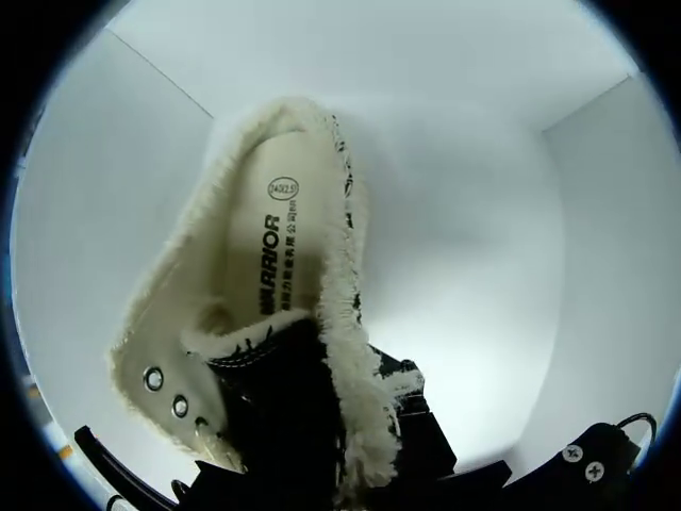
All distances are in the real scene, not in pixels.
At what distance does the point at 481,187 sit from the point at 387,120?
78 millimetres

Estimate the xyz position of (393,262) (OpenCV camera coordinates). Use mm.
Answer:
(25, -1, 132)

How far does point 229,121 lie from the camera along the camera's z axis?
0.13 m

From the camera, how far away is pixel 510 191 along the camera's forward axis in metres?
0.13

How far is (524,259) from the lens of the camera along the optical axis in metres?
0.13

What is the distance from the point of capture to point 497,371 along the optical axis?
13.5 cm

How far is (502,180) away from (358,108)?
0.380ft

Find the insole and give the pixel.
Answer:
(279, 256)

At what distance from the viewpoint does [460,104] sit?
127 millimetres

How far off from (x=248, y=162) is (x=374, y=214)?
84mm

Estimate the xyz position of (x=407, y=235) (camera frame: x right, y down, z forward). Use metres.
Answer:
(0.034, -0.017, 0.131)

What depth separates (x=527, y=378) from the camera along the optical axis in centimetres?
13.6

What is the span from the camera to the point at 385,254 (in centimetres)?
13.2

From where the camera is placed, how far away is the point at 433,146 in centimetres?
12.9

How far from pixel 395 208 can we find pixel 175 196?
153mm
